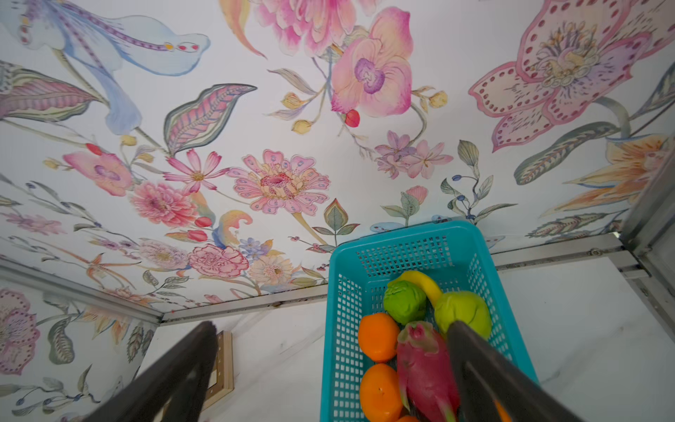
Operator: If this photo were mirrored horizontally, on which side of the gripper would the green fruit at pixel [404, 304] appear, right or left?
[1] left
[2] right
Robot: [1] left
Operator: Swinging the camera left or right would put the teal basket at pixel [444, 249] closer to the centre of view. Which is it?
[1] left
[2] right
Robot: [2] right
